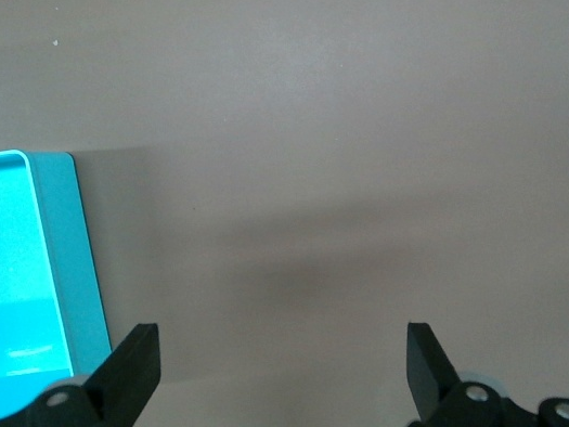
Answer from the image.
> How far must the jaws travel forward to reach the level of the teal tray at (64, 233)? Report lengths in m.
0.334 meters from the fingertips.
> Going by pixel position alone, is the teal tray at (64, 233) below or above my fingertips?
The teal tray at (64, 233) appears above the fingertips in the image.
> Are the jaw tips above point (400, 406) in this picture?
Yes.
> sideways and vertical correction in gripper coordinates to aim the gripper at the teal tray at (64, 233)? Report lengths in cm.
Shift 28.7 centimeters to the left and 4.2 centimeters down.
